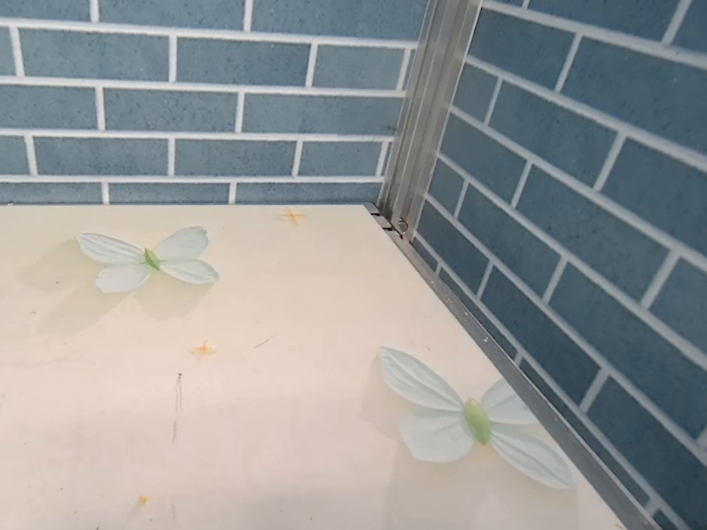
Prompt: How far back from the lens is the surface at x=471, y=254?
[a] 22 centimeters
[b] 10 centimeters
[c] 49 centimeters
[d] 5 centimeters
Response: [c]

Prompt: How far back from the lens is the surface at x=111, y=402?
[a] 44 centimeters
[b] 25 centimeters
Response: [b]

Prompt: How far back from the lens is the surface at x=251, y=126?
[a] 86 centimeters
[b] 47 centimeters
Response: [b]

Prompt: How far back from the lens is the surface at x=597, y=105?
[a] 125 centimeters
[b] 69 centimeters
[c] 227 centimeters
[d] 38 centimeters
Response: [d]

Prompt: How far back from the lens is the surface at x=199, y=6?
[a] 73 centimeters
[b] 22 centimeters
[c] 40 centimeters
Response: [c]

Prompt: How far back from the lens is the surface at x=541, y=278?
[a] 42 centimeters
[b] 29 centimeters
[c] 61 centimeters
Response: [a]

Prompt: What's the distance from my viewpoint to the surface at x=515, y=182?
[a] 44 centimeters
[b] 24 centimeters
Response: [a]

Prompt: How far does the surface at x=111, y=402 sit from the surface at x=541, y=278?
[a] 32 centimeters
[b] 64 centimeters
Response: [a]

